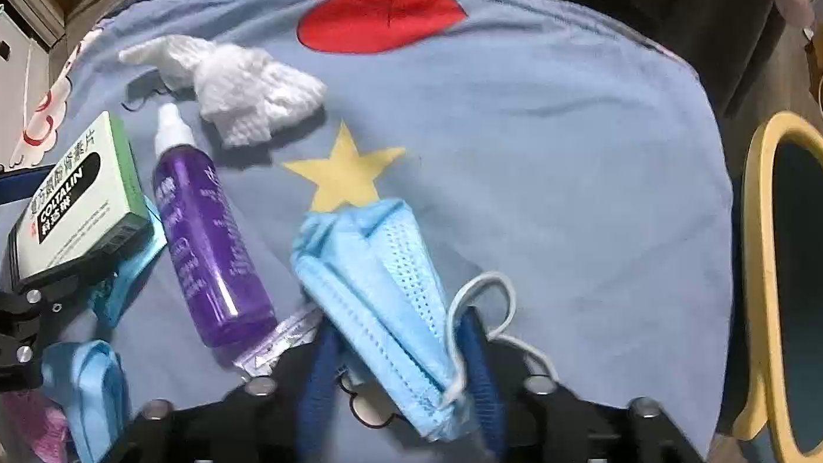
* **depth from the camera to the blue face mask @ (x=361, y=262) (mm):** 116
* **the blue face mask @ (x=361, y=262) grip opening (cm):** 3
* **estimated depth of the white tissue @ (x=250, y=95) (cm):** 14
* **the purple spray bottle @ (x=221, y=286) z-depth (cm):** 12
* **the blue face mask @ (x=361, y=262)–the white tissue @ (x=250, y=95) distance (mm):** 90
